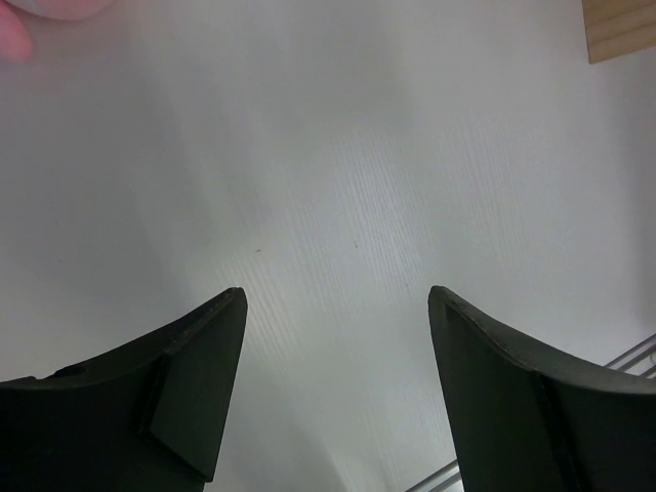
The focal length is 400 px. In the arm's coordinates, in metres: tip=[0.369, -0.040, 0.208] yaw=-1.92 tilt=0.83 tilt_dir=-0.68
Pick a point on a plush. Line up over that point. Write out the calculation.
Plush: pixel (22, 50)
Spot straight below the gripper: (261, 248)
Offset right in the picture ≈ -0.150 m
Offset up in the picture ≈ 0.133 m
Picture right, in the arm's axes = (cos(yaw), sin(yaw)) = (cos(-1.92), sin(-1.92)) = (-0.342, -0.940)
Picture up, in the arm's axes = (-sin(yaw), cos(yaw)) = (0.940, -0.342)
Move = offset right * picture right + offset up * picture up = -0.150 * (-0.342, -0.940) + 0.133 * (0.940, -0.342) = (0.176, 0.096) m
Target = tip + move = (0.369, -0.040) + (0.176, 0.096) = (0.545, 0.056) m
Distance to move = sqrt(0.176^2 + 0.096^2) = 0.200 m
Lined up before the move (within 0.02 m)? 0.200 >= 0.02, so no
